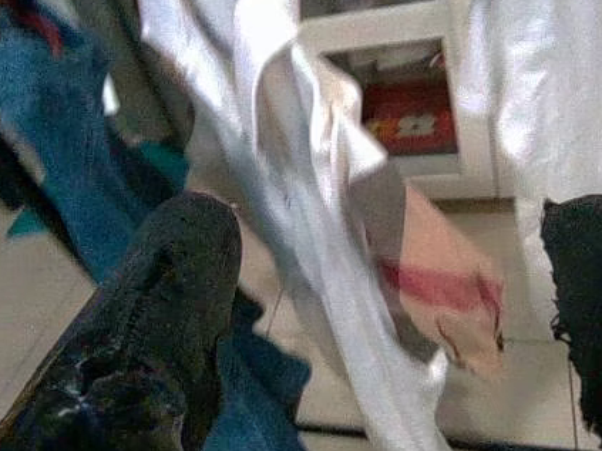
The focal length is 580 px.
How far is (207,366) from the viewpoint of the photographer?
8.1cm

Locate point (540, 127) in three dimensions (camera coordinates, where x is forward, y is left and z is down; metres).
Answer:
(0.465, -0.201, -0.082)

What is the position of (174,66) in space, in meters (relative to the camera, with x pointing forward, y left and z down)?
(0.393, 0.085, -0.108)

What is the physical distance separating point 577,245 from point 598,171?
422mm

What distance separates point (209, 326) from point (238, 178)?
1.298 ft

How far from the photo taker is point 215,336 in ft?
0.282

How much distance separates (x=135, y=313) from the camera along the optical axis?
70 mm

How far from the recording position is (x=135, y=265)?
7.6 cm

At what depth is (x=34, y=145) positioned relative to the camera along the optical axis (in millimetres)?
294

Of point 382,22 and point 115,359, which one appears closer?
point 115,359

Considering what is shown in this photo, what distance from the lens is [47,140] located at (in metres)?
0.295

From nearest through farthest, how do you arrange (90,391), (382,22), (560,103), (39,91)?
1. (90,391)
2. (39,91)
3. (560,103)
4. (382,22)

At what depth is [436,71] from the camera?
1.046 meters

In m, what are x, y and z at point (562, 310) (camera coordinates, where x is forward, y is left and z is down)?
(0.096, -0.045, 0.015)

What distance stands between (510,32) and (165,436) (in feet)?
1.424

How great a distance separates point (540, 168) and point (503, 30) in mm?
131

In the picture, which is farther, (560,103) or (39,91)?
(560,103)

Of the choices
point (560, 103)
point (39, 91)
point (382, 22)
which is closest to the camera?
point (39, 91)

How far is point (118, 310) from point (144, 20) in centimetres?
36.8

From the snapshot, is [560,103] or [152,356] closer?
[152,356]

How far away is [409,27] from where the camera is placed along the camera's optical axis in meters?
0.917

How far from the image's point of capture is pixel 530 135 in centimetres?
47.4

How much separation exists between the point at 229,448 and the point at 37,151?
0.809 ft
